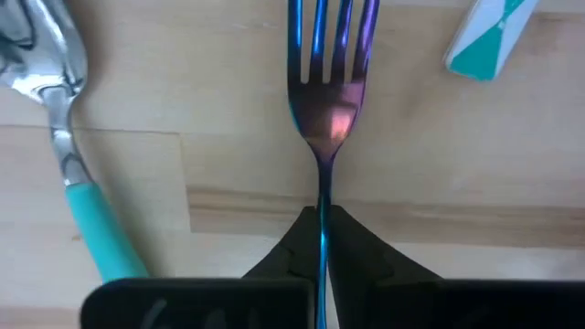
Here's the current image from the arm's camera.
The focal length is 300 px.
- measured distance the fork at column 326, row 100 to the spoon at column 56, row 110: 0.091 m
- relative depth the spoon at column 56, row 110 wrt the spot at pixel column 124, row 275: -0.020 m
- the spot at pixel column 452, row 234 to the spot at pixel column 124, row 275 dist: 0.136 m
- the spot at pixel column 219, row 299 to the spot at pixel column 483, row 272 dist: 0.140 m
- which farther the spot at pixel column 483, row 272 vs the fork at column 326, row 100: The spot at pixel column 483, row 272
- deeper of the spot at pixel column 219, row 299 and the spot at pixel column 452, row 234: The spot at pixel column 452, row 234
